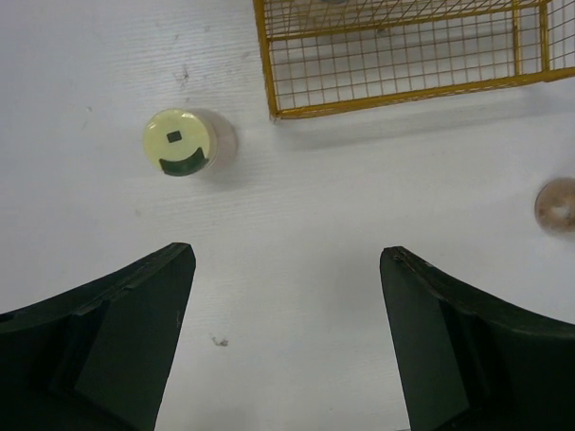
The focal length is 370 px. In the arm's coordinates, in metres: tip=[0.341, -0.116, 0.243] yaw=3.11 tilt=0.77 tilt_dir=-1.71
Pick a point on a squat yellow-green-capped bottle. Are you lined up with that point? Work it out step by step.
Squat yellow-green-capped bottle: pixel (181, 144)
Spot straight below the gripper: (269, 199)
Offset right in the image ~ -0.064 m
Offset up in the image ~ 0.048 m
Image right, in the arm's axes = (cos(yaw), sin(yaw)) = (cos(3.11), sin(3.11)) = (-1.000, 0.032)
Image up, in the arm's axes = (-sin(yaw), cos(yaw)) = (-0.032, -1.000)
Move = offset right * image right + offset up * image up = -0.064 * (-1.000, 0.032) + 0.048 * (-0.032, -1.000) = (0.062, -0.050) m
Target = tip + move = (0.341, -0.116) + (0.062, -0.050) = (0.403, -0.166) m
Distance to move = sqrt(0.062**2 + (-0.050)**2) = 0.080 m
Lined up (within 0.02 m)? 0.080 >= 0.02, so no
